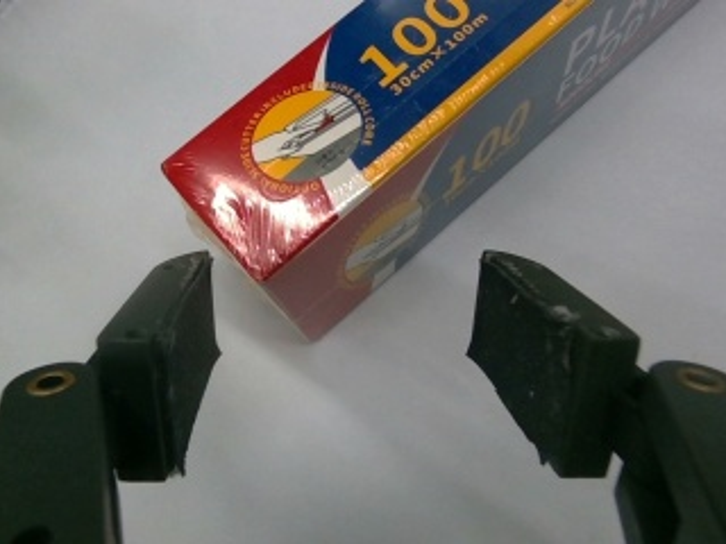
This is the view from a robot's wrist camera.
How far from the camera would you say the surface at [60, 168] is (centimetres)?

About 22.0 centimetres.

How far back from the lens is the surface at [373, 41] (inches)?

5.6 inches.

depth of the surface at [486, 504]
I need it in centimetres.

Somewhere near 13.7 centimetres.

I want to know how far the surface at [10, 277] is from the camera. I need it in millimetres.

About 198 millimetres.

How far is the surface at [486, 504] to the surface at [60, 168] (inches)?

I get 8.8 inches.

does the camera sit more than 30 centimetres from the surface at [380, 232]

nope

